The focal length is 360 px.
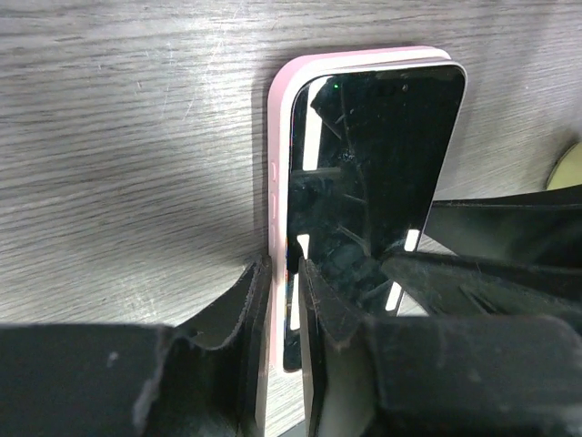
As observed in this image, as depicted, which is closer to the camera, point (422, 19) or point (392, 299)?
point (422, 19)

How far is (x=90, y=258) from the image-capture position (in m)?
0.110

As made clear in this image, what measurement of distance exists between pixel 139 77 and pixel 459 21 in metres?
0.131

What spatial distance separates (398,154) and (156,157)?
9.1cm

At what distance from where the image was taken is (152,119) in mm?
99

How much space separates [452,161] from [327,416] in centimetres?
17.3

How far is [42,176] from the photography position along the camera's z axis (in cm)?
9.1

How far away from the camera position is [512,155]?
0.785 feet

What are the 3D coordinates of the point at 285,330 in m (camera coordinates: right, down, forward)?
(-0.003, 0.053, 0.173)

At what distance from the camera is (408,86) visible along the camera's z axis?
0.127 metres

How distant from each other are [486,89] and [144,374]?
207mm

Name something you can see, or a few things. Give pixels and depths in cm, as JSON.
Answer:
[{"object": "pink phone case", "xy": [278, 127], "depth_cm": 11.4}]

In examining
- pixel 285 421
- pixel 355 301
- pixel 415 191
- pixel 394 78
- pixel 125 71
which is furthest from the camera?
pixel 285 421

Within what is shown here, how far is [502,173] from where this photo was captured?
0.802 feet

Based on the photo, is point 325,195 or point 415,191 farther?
point 415,191

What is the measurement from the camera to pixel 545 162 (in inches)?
11.01

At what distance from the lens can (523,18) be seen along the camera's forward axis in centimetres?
17.0

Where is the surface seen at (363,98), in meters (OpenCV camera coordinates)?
(0.024, -0.041, 0.121)
